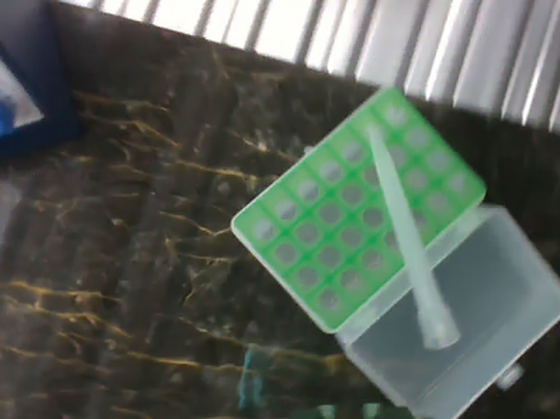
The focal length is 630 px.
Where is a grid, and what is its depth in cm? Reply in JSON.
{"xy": [315, 227], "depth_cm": 35.7}
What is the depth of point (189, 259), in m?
0.48
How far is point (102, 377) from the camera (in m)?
0.47
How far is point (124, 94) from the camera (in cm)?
48.3
